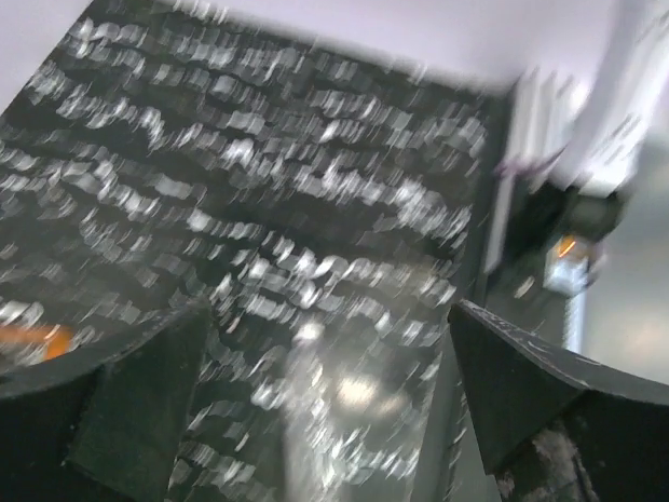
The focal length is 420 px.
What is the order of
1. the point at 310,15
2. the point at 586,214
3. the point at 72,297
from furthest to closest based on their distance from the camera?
the point at 310,15 → the point at 72,297 → the point at 586,214

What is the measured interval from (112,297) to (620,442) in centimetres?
56.7

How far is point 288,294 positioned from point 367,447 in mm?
207

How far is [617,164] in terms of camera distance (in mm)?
442

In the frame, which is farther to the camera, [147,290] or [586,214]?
[147,290]

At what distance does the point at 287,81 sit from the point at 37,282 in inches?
18.23

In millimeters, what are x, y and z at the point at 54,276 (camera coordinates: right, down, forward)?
(-360, 33, 534)

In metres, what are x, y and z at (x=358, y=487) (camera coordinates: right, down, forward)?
(0.027, 0.265, 0.466)

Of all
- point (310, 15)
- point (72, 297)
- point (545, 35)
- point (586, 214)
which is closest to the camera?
point (586, 214)

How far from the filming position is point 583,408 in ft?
0.25

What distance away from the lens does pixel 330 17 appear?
722mm

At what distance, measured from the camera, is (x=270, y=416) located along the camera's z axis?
0.49 m

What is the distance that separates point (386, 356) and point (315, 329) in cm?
9.5

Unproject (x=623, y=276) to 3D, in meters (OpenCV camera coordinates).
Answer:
(0.408, 0.037, 0.589)

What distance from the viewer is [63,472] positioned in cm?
7.6

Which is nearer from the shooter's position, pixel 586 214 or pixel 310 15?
pixel 586 214

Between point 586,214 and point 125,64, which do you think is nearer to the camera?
point 586,214

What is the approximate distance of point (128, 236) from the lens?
22.11 inches

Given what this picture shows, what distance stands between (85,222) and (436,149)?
51.6cm

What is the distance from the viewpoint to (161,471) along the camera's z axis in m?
0.12

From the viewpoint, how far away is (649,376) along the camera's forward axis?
53.6 cm

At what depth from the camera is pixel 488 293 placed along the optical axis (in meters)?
0.56

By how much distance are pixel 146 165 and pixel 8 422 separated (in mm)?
606
